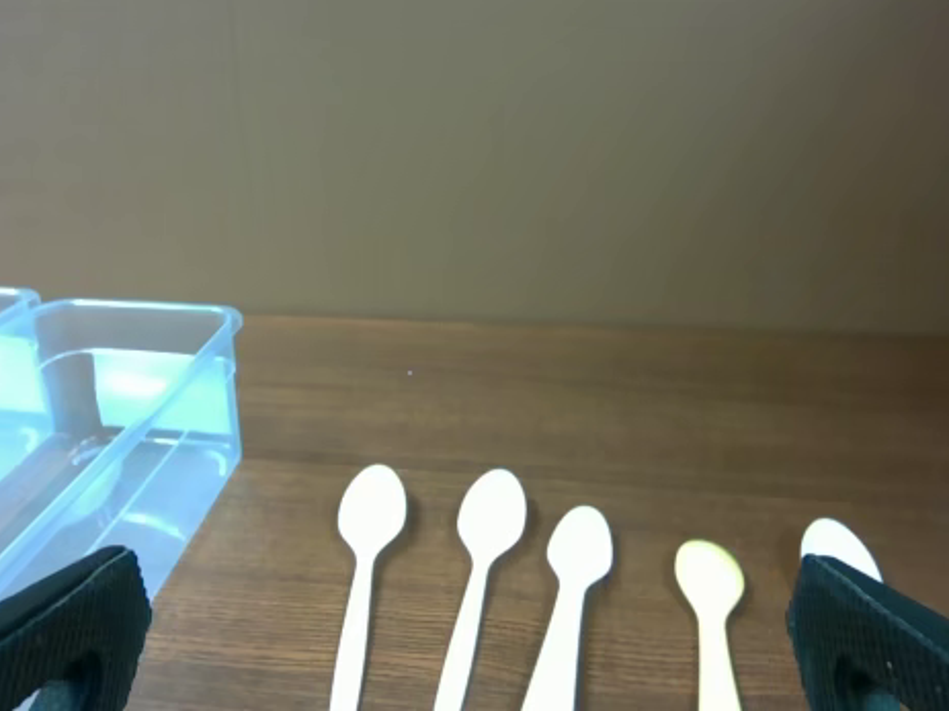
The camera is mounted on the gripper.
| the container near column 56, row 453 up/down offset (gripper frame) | 6.8in down. |
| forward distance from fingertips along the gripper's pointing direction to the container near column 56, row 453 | 11.2in. |
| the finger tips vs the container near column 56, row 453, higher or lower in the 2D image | Lower. |
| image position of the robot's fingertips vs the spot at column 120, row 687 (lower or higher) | Higher. |
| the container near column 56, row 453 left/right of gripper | Left. |
